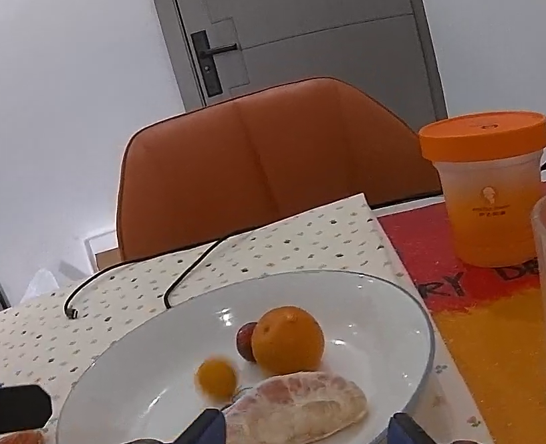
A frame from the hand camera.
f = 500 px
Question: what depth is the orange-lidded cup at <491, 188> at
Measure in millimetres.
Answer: I'd say 335 mm.

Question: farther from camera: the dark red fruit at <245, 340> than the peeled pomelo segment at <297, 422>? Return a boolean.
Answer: True

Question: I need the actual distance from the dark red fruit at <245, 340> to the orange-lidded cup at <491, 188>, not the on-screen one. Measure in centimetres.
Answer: Roughly 20.2 cm.

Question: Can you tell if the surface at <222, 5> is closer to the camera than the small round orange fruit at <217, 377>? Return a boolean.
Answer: False

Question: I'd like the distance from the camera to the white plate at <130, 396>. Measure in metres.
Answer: 0.285 m.

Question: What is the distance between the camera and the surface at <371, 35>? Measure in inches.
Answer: Close to 64.7 in.

